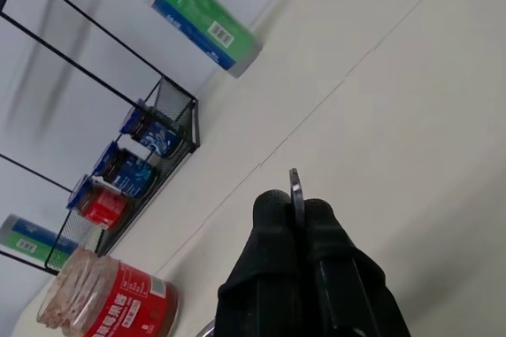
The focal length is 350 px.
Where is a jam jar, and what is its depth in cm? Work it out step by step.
Location: (119, 167)
Endpoints: (116, 187), (136, 155)
Size in pixels = √((136 − 116)² + (187 − 155)²) = 38 px
Physical size ≈ 5.3 cm
Depth = focal length × physical size / size in pixels = 350 × 5.3 / 38 = 48.8 cm
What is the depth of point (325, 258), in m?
0.068
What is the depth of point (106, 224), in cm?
52.5
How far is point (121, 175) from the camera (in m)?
0.493
